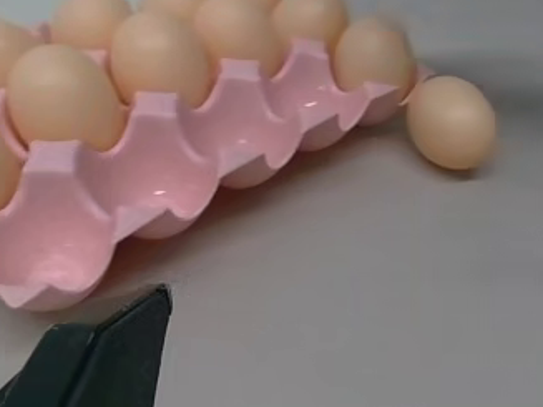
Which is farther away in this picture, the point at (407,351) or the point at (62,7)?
the point at (62,7)
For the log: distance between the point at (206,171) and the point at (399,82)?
4.3 in
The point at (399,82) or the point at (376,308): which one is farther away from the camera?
the point at (399,82)
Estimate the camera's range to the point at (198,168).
9.9 in
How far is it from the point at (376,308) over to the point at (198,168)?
3.3 in
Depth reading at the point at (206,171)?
9.7 in
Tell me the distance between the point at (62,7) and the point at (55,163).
3.8 in
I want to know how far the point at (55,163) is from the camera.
9.0 in
